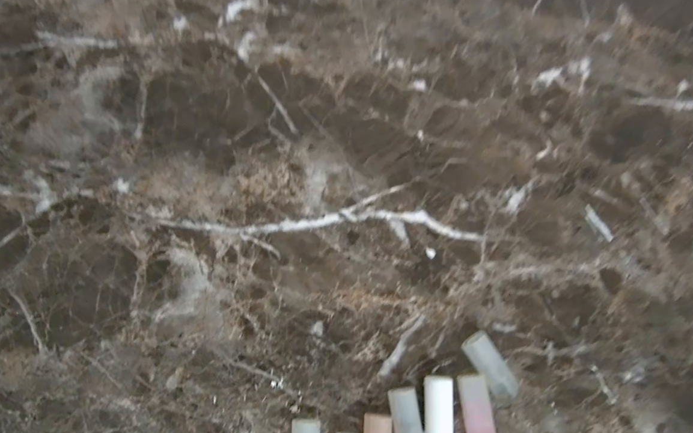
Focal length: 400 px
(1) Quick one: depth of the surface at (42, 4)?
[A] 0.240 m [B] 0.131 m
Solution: A
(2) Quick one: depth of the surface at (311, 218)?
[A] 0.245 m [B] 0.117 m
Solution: A
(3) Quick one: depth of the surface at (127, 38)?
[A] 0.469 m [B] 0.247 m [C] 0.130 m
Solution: B
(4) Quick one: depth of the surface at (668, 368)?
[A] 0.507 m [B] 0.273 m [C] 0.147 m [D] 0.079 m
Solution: B
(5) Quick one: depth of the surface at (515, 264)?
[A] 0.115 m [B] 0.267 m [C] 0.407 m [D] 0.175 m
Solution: B
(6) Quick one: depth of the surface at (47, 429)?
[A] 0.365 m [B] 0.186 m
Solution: B
